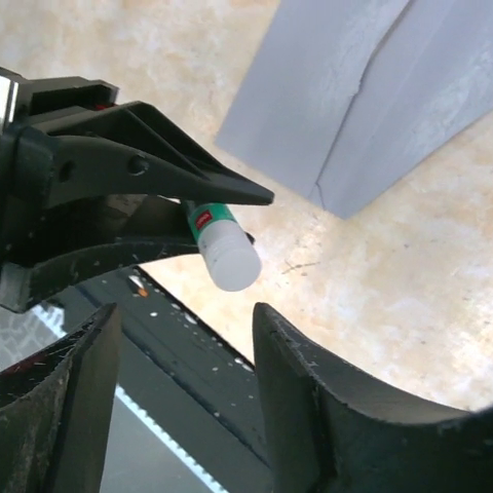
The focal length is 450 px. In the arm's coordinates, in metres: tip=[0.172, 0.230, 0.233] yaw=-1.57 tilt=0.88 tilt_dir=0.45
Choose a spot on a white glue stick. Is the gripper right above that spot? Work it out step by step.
White glue stick: pixel (232, 261)
Where the gripper would land: (220, 296)
Gap right in the image ≈ 0.006 m
Gap up in the image ≈ 0.014 m
Image right, in the arm's axes = (cos(yaw), sin(yaw)) = (cos(-1.57), sin(-1.57)) = (0.001, -1.000)
Image up, in the arm's axes = (-sin(yaw), cos(yaw)) = (1.000, 0.001)
Move = gap right × image right + gap up × image up = 0.006 × (0.001, -1.000) + 0.014 × (1.000, 0.001) = (0.014, -0.006) m
Goal = tip + move = (0.172, 0.230) + (0.014, -0.006) = (0.186, 0.224) m
Distance to move = √(0.014² + (-0.006)²) = 0.015 m
Lined up (within 0.02 m)? 0.015 < 0.02, so yes
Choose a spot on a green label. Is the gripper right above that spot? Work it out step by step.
Green label: pixel (212, 213)
Where the gripper would land: (220, 296)
Gap right in the image ≈ -0.011 m
Gap up in the image ≈ 0.031 m
Image right, in the arm's axes = (cos(yaw), sin(yaw)) = (cos(-1.57), sin(-1.57)) = (0.001, -1.000)
Image up, in the arm's axes = (-sin(yaw), cos(yaw)) = (1.000, 0.001)
Move = gap right × image right + gap up × image up = -0.011 × (0.001, -1.000) + 0.031 × (1.000, 0.001) = (0.031, 0.011) m
Goal = tip + move = (0.172, 0.230) + (0.031, 0.011) = (0.203, 0.241) m
Distance to move = √(0.031² + 0.011²) = 0.033 m
Lined up (within 0.02 m)? 0.033 ≥ 0.02, so no
